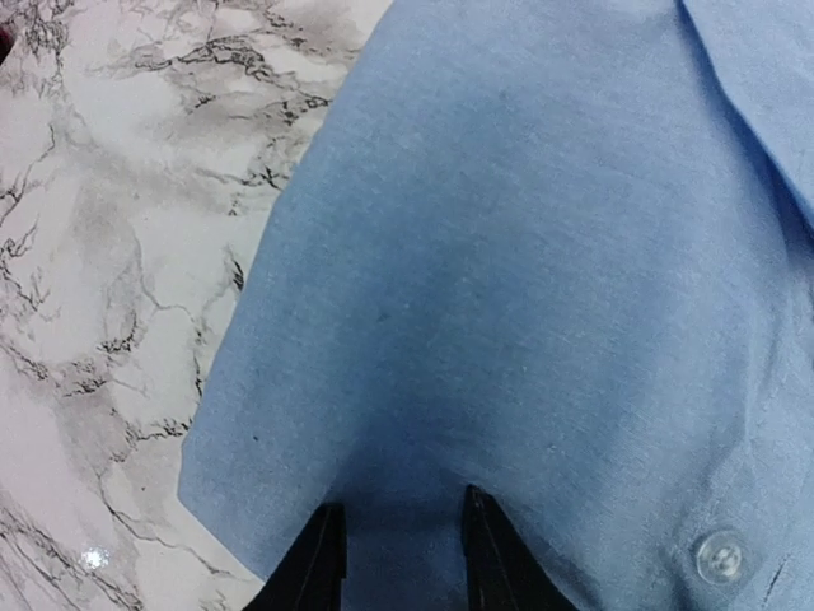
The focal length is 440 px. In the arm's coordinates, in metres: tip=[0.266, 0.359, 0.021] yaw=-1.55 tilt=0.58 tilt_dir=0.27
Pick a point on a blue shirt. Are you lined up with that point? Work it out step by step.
Blue shirt: at (529, 283)
Going straight down, the gripper lands at: (402, 520)
Gap right in the image ≈ 0.029 m
Gap up in the image ≈ 0.055 m
Image right, in the arm's axes = (cos(yaw), sin(yaw)) = (cos(-1.55), sin(-1.55)) = (0.021, -1.000)
Image up, in the arm's axes = (-sin(yaw), cos(yaw)) = (1.000, 0.021)
Move = gap right × image right + gap up × image up = 0.029 × (0.021, -1.000) + 0.055 × (1.000, 0.021) = (0.056, -0.028) m
Target = tip + move = (0.266, 0.359) + (0.056, -0.028) = (0.322, 0.331) m
Length of the move = √(0.056² + (-0.028)²) = 0.063 m
Lined up (within 0.02 m)? 0.063 ≥ 0.02, so no
